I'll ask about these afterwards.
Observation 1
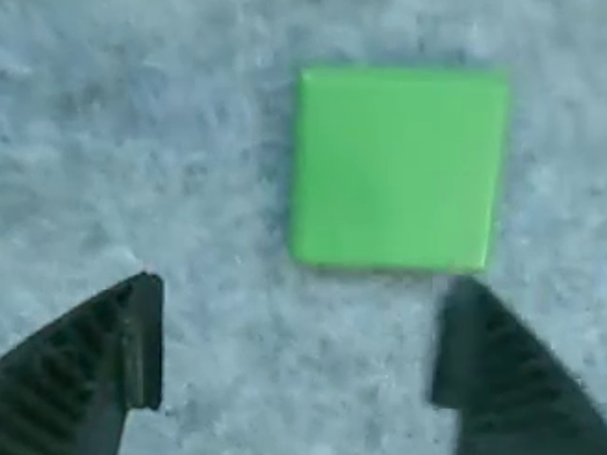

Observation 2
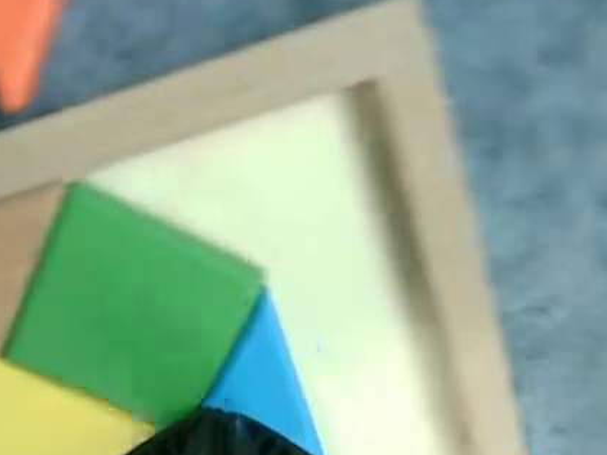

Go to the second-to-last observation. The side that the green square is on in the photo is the right.
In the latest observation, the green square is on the left.
